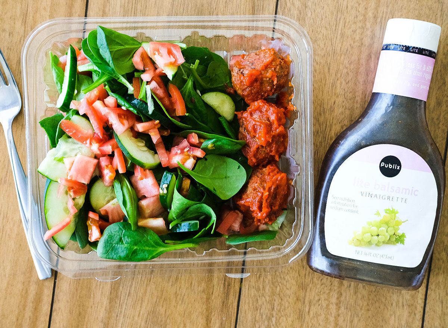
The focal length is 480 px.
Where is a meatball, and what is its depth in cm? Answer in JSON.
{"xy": [262, 133], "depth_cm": 34.4}
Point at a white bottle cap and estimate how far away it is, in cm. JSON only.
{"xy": [412, 33], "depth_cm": 35.1}
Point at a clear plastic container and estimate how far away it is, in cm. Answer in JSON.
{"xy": [223, 44], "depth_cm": 38.5}
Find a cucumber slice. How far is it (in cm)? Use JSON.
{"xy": [60, 212], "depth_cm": 35.1}
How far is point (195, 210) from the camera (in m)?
0.353
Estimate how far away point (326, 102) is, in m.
0.395
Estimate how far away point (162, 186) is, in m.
0.354
